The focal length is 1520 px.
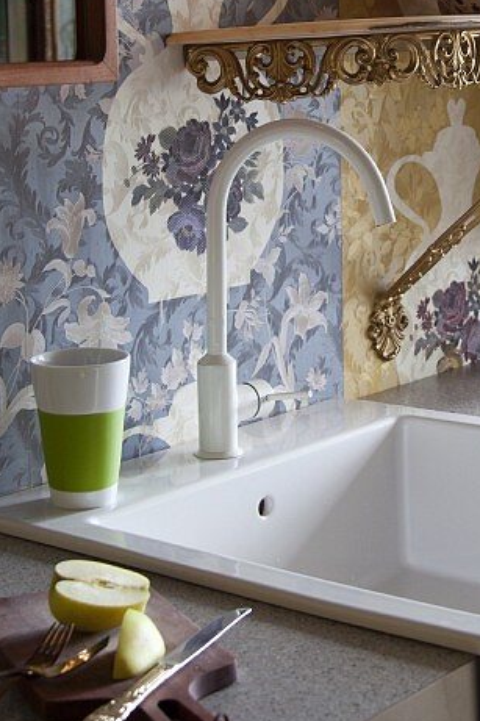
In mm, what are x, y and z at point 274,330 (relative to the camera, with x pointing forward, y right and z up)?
(1810, 41, 35)

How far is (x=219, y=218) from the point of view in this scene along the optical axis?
1561 millimetres

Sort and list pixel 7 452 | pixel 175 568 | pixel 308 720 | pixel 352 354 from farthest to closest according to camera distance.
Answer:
pixel 352 354
pixel 7 452
pixel 175 568
pixel 308 720

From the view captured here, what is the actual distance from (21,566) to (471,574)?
0.57 m

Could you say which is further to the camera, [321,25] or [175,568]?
[321,25]

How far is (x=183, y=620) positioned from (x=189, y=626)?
0.05 feet

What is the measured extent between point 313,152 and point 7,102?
0.47 meters

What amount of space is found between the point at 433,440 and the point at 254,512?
0.26 m

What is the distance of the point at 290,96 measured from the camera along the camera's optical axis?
1.60 metres

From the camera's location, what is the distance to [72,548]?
1382mm

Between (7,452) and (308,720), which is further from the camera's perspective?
(7,452)

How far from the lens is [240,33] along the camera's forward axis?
5.12 ft

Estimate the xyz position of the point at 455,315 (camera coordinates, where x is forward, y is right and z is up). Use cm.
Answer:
(212, 30, 6)

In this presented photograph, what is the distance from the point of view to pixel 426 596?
66.8 inches

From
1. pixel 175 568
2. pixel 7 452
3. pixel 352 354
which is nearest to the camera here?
pixel 175 568

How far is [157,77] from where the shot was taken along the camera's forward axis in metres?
1.61

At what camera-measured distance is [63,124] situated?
4.96ft

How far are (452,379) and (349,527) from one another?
40 centimetres

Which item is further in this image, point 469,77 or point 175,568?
point 469,77

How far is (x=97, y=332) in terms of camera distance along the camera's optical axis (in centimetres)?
159

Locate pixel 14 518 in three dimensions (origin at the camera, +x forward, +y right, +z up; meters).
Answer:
(1.44, -0.20, -0.14)

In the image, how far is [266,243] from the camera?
1780mm

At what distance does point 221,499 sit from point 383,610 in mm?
414
